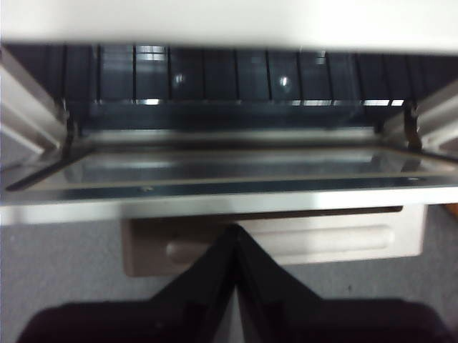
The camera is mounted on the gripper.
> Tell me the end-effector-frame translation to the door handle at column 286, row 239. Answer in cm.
right by 3.0 centimetres, then down by 3.4 centimetres, then forward by 6.0 centimetres
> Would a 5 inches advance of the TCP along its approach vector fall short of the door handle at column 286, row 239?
no
